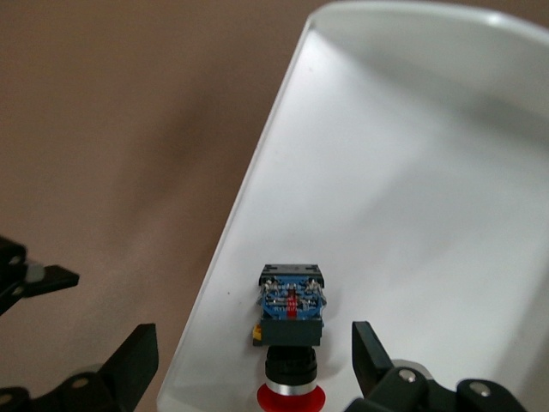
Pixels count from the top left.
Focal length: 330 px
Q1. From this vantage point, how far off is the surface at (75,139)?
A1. ~357 mm

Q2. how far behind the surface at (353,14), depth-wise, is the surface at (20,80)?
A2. ~169 mm

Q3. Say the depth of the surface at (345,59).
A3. ~208 mm

